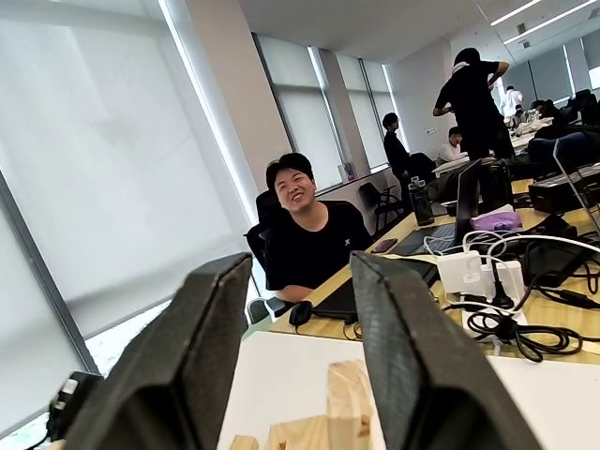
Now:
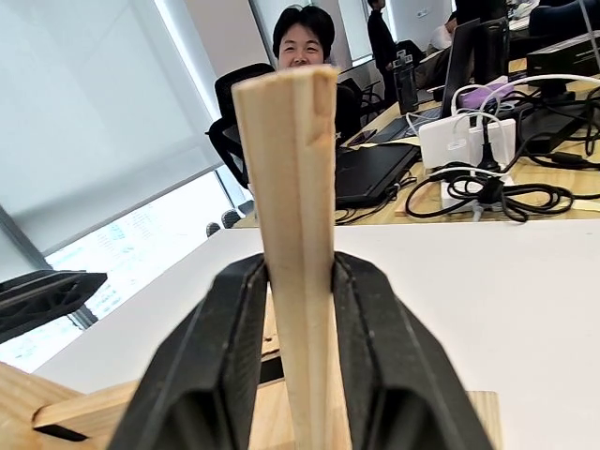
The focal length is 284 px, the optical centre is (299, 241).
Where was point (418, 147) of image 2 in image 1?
[437, 268]
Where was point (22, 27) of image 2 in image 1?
[108, 149]
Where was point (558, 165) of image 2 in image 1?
[566, 301]
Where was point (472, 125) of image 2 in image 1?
[483, 263]
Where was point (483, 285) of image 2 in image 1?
hidden
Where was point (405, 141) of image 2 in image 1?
[425, 258]
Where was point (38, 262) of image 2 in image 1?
[79, 346]
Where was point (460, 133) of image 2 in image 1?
[474, 268]
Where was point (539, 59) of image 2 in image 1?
[540, 190]
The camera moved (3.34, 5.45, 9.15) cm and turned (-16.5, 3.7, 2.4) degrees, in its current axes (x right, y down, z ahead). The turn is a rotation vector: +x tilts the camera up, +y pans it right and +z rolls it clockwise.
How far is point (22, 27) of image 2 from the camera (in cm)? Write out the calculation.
Same point in image 1: (108, 149)
Lens distortion: too large to triangulate
Depth by eye ≈ 111.5 cm
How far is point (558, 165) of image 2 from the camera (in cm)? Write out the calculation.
Same point in image 1: (566, 301)
Lens distortion: small
Without the rotation = (566, 301) rotated by (16.5, -3.7, -2.4) degrees = (531, 207)
Parallax in y = 207 - 165 = 42 px
Pixels from centre = 207 - 241 = -34 px
Depth = (focal length × move down - pixels from centre × move ahead) / parallax = (284 × 5.45 - (-34) × 9.15) / 42 = (1547.8 - (-311.1)) / 42 = 1858.9 / 42 = 44.3 cm
